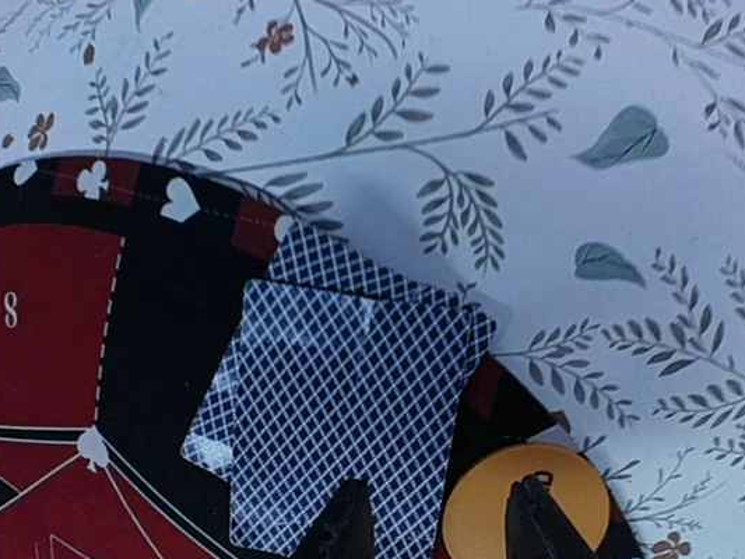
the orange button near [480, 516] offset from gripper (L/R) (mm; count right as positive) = +12
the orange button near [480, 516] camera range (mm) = 122
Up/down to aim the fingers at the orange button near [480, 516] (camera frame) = down
